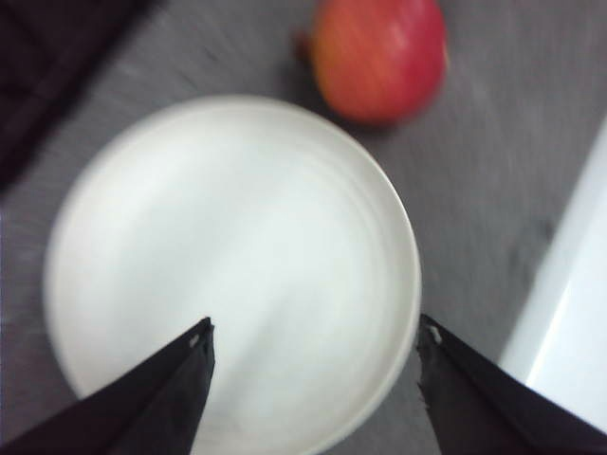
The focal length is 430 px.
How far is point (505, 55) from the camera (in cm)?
30.4
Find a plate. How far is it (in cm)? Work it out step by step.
Location: (237, 210)
Opposite edges: (71, 192), (405, 359)
Span in pixels = sqrt((405 - 71)^2 + (359 - 192)^2) = 373 px
True span ≈ 21.5 cm
Distance = focal length * true span / span in pixels = 430 * 21.5 / 373 = 24.8 cm
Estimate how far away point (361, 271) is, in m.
0.263
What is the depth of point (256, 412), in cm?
24.1
